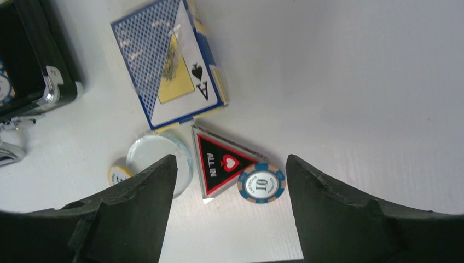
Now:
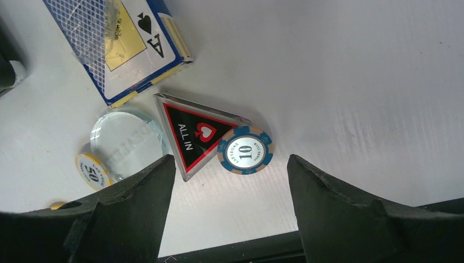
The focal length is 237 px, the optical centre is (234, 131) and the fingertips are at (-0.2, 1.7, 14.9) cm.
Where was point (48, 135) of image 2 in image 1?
[88, 145]
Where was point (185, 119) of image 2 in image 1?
[214, 150]
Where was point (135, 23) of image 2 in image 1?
[189, 70]
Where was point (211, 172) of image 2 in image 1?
[228, 198]
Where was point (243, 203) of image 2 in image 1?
[252, 228]
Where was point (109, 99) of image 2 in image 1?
[154, 126]
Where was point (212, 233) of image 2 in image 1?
[220, 252]
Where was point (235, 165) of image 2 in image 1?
[251, 194]
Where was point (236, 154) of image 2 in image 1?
[253, 185]
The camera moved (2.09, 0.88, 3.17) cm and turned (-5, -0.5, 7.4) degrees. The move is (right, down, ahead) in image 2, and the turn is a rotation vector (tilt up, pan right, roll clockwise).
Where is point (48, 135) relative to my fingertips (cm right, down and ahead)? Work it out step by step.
Same point in image 1: (88, 145)
Lens distortion: small
Without the rotation = (88, 145) rotated by (5, 0.5, -7.4) degrees = (93, 143)
Disparity in x = 93 − 48 = 45 px
Pixels from centre = 93 − 234 = -141 px
Depth = (focal length × move right − pixels from centre × move ahead) / disparity = (237 × 2.09 − (-141) × 3.17) / 45 = (495.33 − (-446.97)) / 45 = 942.3 / 45 = 20.9 cm
Right of the camera ≈ -16.6 cm
Down from the camera ≈ 0.3 cm
From the fingertips = (right, down, depth) − fingertips = (-16.6, 0.3, 20.9) − (-0.2, 1.7, 14.9) = (-16.4, -1.4, 6.0) cm
Between the fingers? no
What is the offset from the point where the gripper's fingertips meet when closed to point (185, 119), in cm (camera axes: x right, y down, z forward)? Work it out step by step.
Same point in image 1: (214, 150)
Lens distortion: small
Without the rotation = (214, 150) rotated by (5, 0.5, -7.4) degrees = (217, 132)
Disparity in x = 217 − 185 = 32 px
Pixels from centre = 217 − 234 = -17 px
Depth = (focal length × move right − pixels from centre × move ahead) / disparity = (237 × 2.09 − (-17) × 3.17) / 32 = (495.33 − (-53.89)) / 32 = 549.22 / 32 = 17.2 cm
Right of the camera = (x − centre x) × depth / focal length = (185 − 234) × 17.2 / 237 = -3.6 cm
Down from the camera = (y − centre y) × depth / focal length = (119 − 131) × 17.2 / 237 = -0.9 cm
From the fingertips = (right, down, depth) − fingertips = (-3.6, -0.9, 17.2) − (-0.2, 1.7, 14.9) = (-3.4, -2.6, 2.3) cm
Between the fingers? no
